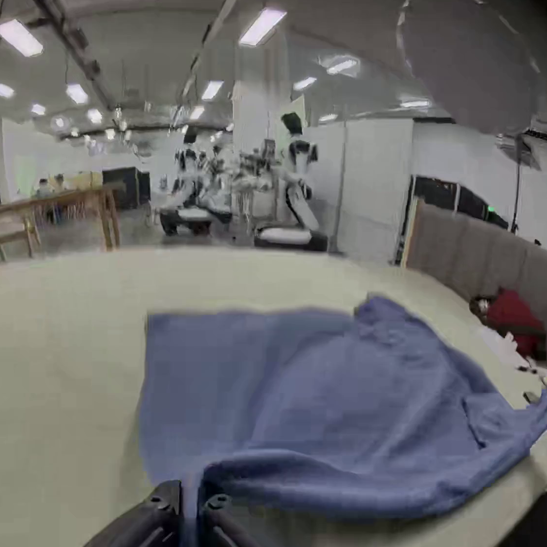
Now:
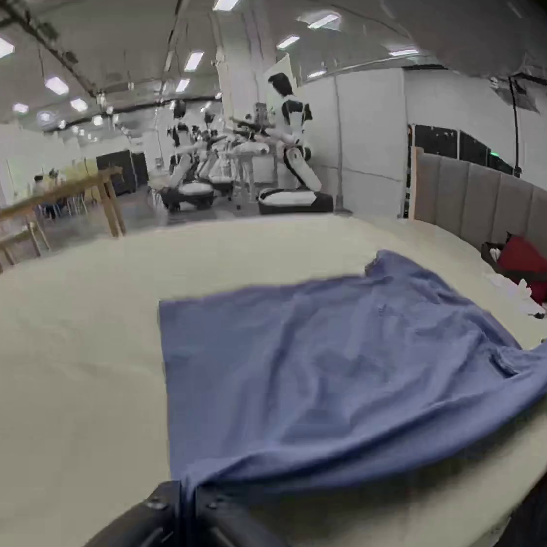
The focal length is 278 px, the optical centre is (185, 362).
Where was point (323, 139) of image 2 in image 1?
[325, 181]
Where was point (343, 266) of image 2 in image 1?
[332, 304]
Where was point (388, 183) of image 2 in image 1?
[383, 230]
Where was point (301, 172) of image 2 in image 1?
[299, 211]
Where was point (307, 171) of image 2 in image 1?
[306, 211]
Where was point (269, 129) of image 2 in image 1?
[274, 166]
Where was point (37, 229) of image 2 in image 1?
[33, 230]
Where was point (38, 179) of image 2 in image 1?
[43, 182]
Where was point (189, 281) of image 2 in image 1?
[179, 298]
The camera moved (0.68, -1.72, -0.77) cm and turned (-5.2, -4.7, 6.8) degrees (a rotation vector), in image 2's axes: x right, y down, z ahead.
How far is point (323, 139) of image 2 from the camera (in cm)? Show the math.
In image 1: (325, 181)
Lens distortion: too large to triangulate
Estimated depth: about 246.4 cm
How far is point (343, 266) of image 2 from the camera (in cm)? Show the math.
In image 1: (332, 304)
Lens distortion: too large to triangulate
Estimated depth: about 56.8 cm
